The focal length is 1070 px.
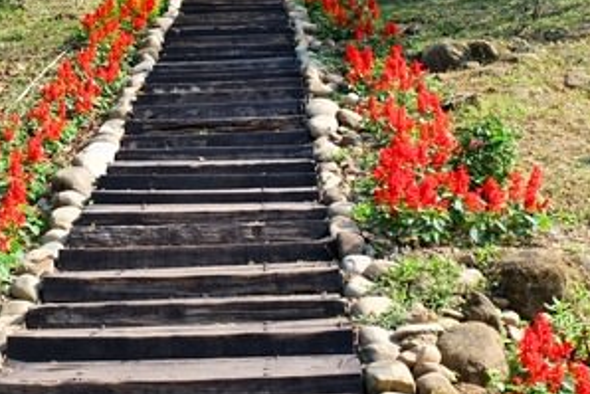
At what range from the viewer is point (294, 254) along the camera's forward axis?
660 centimetres

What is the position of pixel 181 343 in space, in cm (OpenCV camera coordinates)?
(-59, 76, 558)

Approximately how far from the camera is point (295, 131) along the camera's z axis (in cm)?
880

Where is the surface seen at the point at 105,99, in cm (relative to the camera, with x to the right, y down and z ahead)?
(-176, -90, 985)

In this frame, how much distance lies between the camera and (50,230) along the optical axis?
7031mm

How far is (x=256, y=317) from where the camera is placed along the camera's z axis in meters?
5.91

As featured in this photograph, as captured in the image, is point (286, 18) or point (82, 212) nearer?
point (82, 212)

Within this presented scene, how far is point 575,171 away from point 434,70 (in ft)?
9.39

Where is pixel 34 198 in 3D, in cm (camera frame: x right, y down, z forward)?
(-187, 2, 757)

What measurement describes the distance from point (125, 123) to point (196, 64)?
2110 millimetres

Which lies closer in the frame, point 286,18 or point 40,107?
point 40,107

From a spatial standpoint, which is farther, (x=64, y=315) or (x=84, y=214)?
(x=84, y=214)

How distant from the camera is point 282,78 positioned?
10429 mm

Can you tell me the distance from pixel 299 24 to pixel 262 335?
7372mm

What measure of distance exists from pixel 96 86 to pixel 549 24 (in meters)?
4.92

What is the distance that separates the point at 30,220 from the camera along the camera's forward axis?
7.15m

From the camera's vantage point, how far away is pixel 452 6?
1289cm

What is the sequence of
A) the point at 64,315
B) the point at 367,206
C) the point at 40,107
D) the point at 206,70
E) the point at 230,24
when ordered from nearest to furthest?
the point at 64,315 → the point at 367,206 → the point at 40,107 → the point at 206,70 → the point at 230,24

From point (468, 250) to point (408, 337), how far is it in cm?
124

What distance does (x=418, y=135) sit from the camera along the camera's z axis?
25.7 ft

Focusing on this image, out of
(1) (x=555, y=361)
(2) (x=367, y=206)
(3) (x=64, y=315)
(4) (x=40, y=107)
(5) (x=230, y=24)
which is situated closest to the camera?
(1) (x=555, y=361)

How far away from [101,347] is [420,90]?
4.25 m

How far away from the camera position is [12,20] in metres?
14.3
